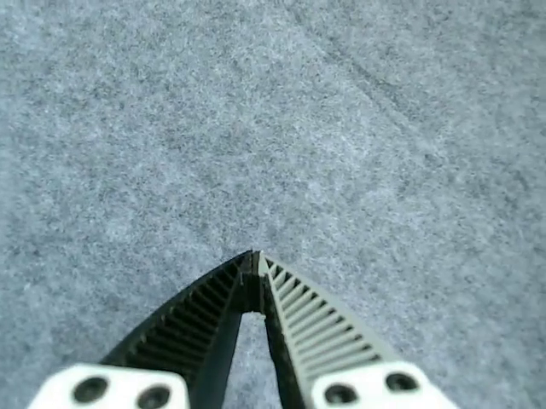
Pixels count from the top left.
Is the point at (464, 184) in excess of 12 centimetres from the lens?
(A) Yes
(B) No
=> A
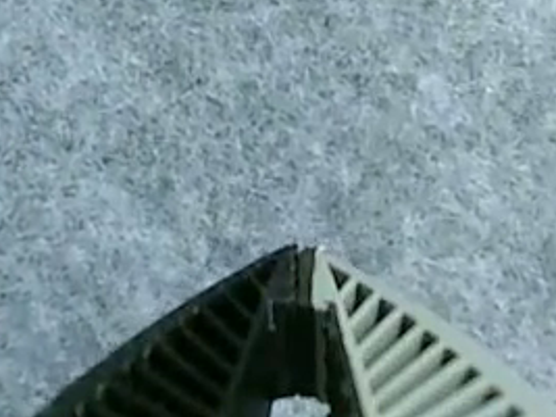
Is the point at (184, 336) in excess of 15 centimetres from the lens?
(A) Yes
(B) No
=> B
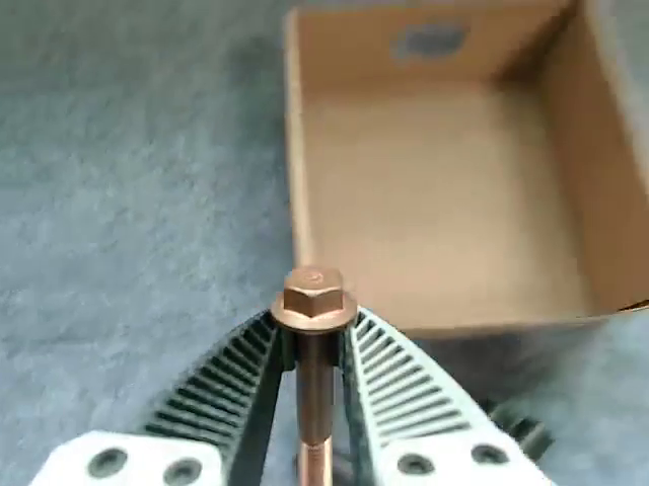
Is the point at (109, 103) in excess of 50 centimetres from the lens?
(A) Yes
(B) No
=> B
